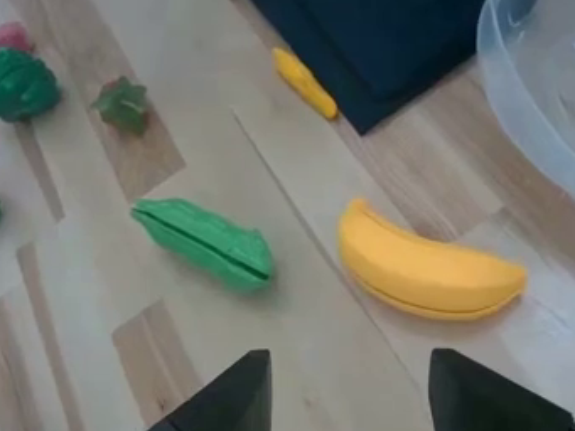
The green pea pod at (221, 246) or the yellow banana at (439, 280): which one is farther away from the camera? The green pea pod
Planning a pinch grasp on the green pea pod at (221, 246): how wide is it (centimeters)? Around 2.9 centimeters
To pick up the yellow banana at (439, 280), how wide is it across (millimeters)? Around 33 millimeters
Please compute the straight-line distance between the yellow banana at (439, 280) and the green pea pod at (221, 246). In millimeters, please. Around 114 millimeters
